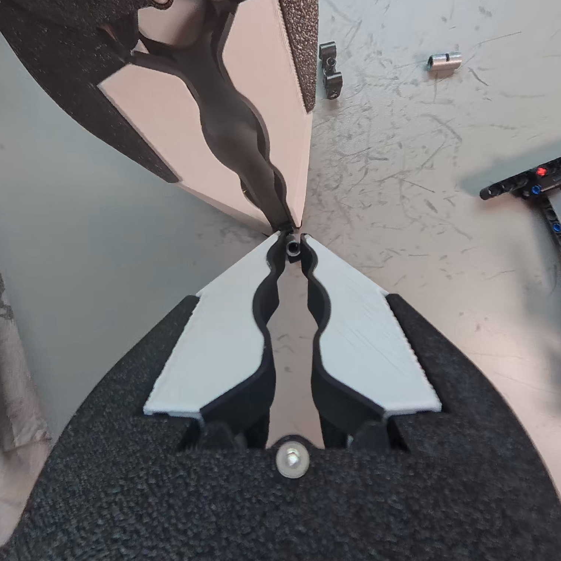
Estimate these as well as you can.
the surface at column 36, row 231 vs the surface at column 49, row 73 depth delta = 9.4 centimeters
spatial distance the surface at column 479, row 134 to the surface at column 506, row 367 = 14.0 centimeters
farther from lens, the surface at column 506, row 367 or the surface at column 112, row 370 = the surface at column 506, row 367
